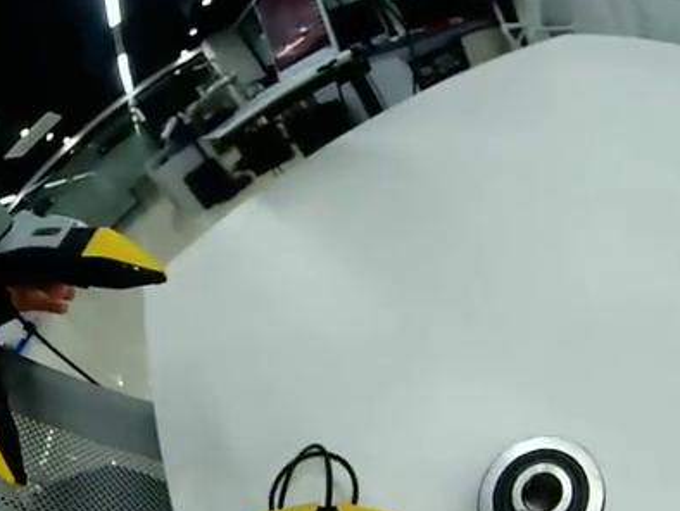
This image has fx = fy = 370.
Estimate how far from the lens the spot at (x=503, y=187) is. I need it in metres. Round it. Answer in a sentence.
The spot at (x=503, y=187) lies at roughly 0.25 meters from the camera.

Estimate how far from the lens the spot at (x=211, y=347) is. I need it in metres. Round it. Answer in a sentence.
The spot at (x=211, y=347) lies at roughly 0.25 meters from the camera.

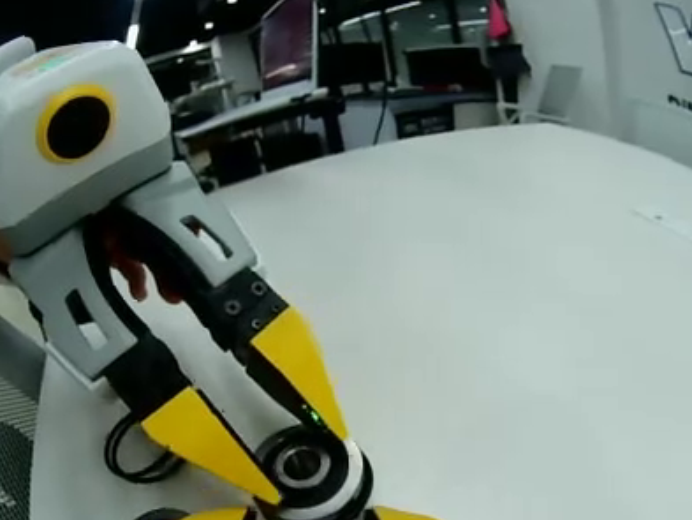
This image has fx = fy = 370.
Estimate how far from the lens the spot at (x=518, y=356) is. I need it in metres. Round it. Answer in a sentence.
The spot at (x=518, y=356) lies at roughly 0.17 meters from the camera.

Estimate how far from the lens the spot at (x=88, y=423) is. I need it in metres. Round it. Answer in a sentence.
The spot at (x=88, y=423) lies at roughly 0.16 meters from the camera.

